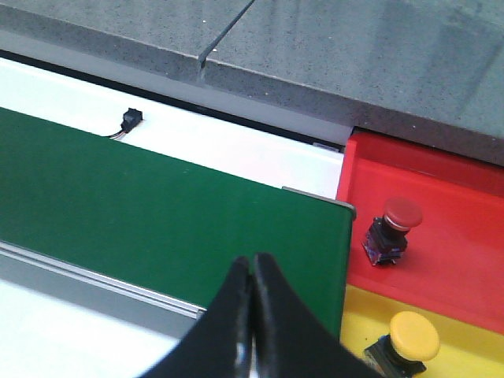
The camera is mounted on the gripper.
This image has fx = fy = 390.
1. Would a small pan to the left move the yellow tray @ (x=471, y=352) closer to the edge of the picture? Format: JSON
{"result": "yes"}
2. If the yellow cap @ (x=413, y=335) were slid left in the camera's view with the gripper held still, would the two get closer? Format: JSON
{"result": "yes"}
